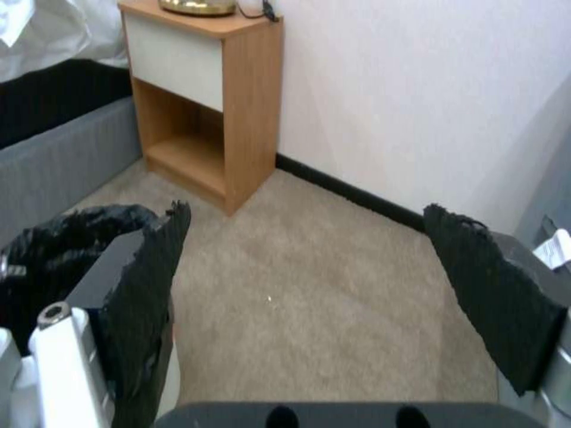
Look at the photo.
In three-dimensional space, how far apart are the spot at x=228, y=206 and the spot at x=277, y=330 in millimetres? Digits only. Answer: 377
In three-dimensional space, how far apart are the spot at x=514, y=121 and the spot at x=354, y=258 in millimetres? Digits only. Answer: 518
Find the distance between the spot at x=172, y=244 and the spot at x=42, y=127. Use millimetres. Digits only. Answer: 996
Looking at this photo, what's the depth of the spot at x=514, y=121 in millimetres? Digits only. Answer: 785
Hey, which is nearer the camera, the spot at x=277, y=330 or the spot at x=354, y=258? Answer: spot at x=277, y=330
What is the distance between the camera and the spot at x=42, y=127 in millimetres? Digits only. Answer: 829
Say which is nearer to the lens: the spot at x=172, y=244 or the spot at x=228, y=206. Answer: spot at x=172, y=244
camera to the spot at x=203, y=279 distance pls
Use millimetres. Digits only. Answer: 798
